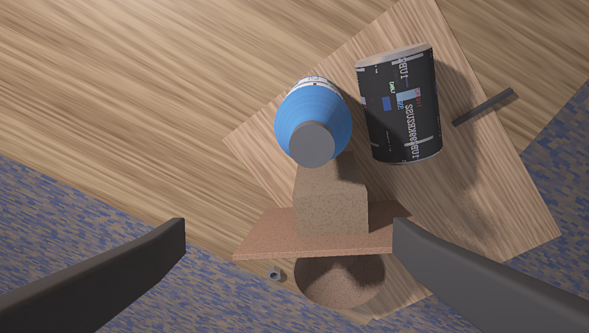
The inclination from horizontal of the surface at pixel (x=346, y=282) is 56°.
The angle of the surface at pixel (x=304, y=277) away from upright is 26°.
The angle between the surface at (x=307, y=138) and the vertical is 90°.
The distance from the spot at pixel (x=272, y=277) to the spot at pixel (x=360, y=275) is 13 cm.
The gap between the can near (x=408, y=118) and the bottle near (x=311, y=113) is 2 cm.
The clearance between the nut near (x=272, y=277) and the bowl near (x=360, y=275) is 4 cm.
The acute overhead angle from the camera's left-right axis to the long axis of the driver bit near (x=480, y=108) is 36°.
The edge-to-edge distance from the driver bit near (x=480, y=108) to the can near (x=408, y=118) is 3 cm.
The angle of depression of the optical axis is 68°.
